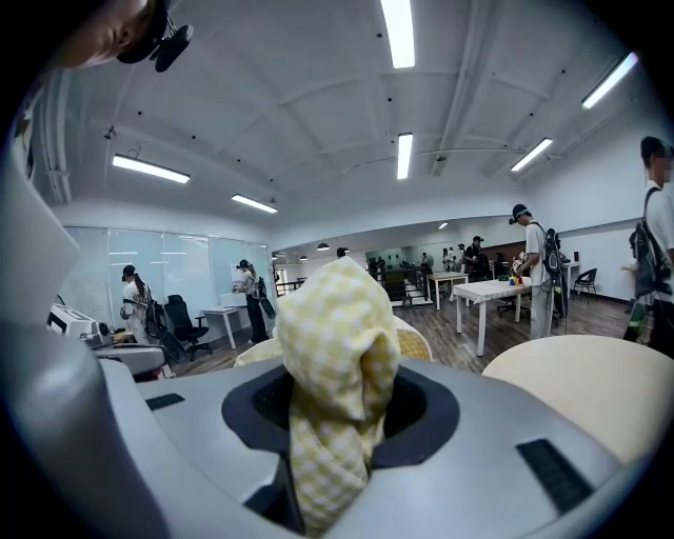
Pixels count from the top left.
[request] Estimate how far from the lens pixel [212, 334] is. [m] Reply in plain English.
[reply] Looks like 3.23 m.
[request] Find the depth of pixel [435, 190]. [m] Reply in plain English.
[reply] That's 4.16 m.
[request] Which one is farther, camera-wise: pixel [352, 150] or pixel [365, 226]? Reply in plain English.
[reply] Pixel [365, 226] is the farther one.
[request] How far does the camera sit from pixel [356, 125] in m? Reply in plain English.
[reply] 2.64 m or so.
